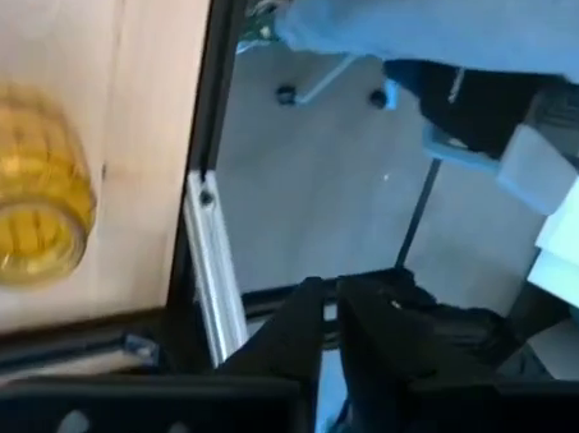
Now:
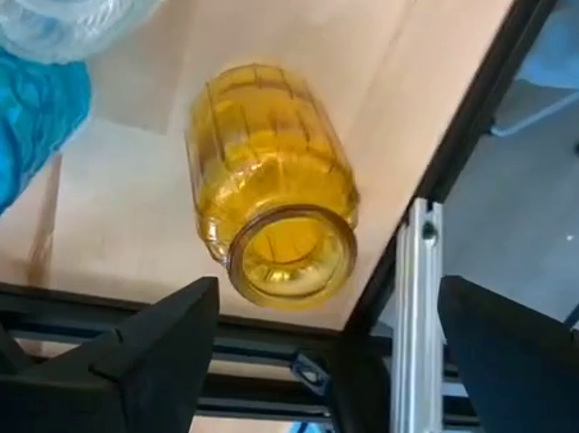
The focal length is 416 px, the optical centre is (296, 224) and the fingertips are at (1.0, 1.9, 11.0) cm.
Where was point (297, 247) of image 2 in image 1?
[41, 237]
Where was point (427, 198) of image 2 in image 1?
[199, 170]
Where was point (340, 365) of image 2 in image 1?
[167, 333]
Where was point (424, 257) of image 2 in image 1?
[207, 220]
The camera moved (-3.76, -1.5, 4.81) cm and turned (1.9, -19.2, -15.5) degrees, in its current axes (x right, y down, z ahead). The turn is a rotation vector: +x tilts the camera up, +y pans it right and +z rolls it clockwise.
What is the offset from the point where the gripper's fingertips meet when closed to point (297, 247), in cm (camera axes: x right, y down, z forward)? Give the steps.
Same point in image 1: (41, 237)
Lens distortion: small
With the camera's turn undone = (41, 237) rotated by (-1.9, 19.2, 15.5) degrees = (207, 206)
Parallax in x = 207 − 297 = -90 px
Pixels from centre = 207 − 296 = -89 px
Depth = (focal length × move right − pixels from centre × move ahead) / parallax = (416 × (-3.76) − (-89) × 4.81) / (-90) = (-1564.16 − (-428.09)) / (-90) = -1136.07 / (-90) = 12.6 cm
Right of the camera = (x − centre x) × depth / focal length = (297 − 296) × 12.6 / 416 = 0.0 cm
Down from the camera = (y − centre y) × depth / focal length = (247 − 224) × 12.6 / 416 = 0.7 cm
From the fingertips = (right, down, depth) − fingertips = (0.0, 0.7, 12.6) − (1.0, 1.9, 11.0) = (-1.0, -1.2, 1.6) cm
If I closed now, would that point be between the fingertips? no
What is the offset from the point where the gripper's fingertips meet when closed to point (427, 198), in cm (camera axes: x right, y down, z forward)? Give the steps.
Same point in image 1: (199, 170)
Lens distortion: small
With the camera's turn undone = (199, 170) rotated by (-1.9, 19.2, 15.5) degrees = (354, 180)
Parallax in x = 354 − 427 = -73 px
Pixels from centre = 354 − 296 = 58 px
Depth = (focal length × move right − pixels from centre × move ahead) / parallax = (416 × (-3.76) − 58 × 4.81) / (-73) = (-1564.16 − 278.98) / (-73) = -1843.14 / (-73) = 25.2 cm
Right of the camera = (x − centre x) × depth / focal length = (427 − 296) × 25.2 / 416 = 7.9 cm
Down from the camera = (y − centre y) × depth / focal length = (198 − 224) × 25.2 / 416 = -1.6 cm
From the fingertips = (right, down, depth) − fingertips = (7.9, -1.6, 25.2) − (1.0, 1.9, 11.0) = (6.9, -3.5, 14.2) cm
If I closed now, would that point be between the fingertips? no
